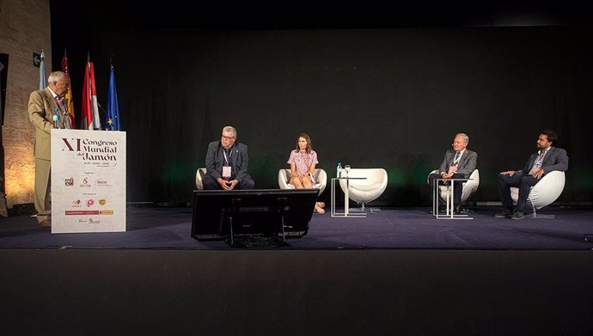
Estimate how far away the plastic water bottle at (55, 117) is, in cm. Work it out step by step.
Edges: (56, 108), (56, 128)
Real size ~ 19.3 cm
Size in pixels = 128 - 108 = 20 px
Focal length ~ 500 px
Depth = focal length * real size / size in pixels = 500 * 19.3 / 20 = 482.5 cm
